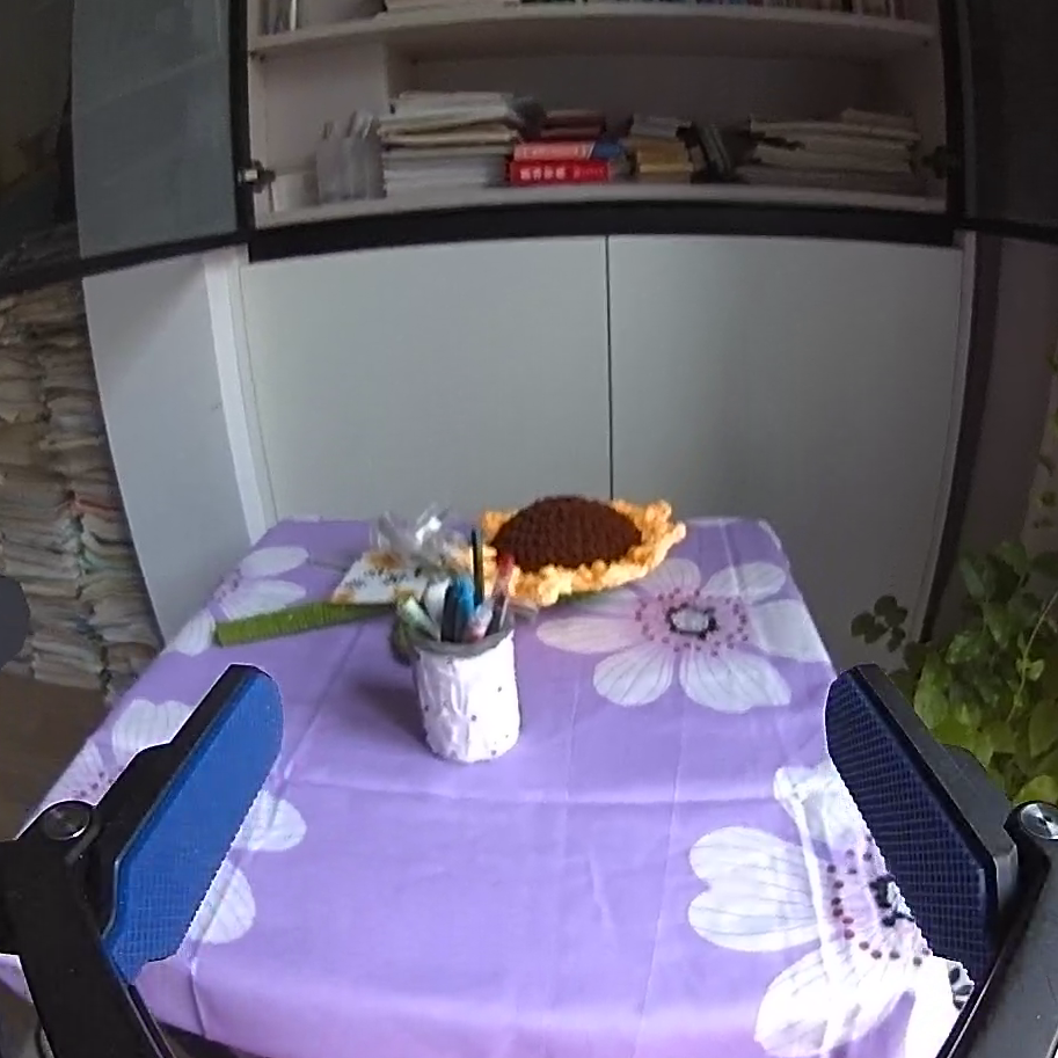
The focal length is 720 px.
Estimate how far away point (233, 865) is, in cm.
35.9
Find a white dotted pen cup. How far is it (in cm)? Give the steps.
Pixel: (468, 716)
Opposite edges: (419, 701), (516, 691)
Apparent size = sqrt((516 - 419)^2 + (701 - 691)^2) = 98 px
Actual size: about 6.4 cm
Distance = focal length * actual size / apparent size = 720 * 6.4 / 98 = 47.0 cm
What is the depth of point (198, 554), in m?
1.018
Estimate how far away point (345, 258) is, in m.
0.912
